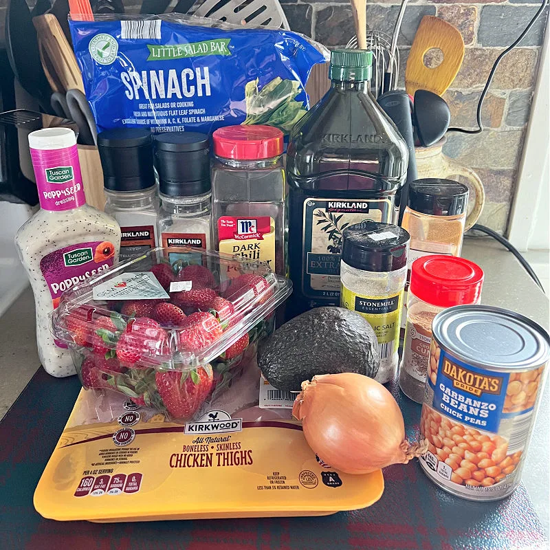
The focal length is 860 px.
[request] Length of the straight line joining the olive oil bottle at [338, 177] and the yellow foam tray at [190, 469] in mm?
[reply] 269 millimetres
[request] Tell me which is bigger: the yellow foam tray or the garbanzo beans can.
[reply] The yellow foam tray
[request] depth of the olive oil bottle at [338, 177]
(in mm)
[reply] 721 millimetres
